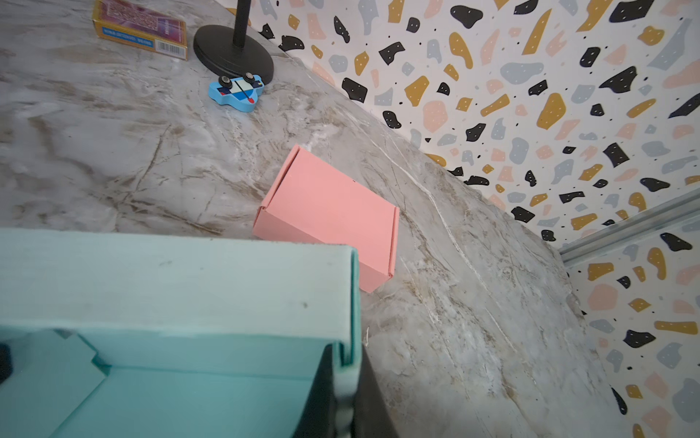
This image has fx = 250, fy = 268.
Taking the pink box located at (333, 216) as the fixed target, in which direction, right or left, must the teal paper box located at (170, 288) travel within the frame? right
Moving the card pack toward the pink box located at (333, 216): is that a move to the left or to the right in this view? right
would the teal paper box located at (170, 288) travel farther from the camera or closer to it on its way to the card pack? farther
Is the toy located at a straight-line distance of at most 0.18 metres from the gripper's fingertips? No
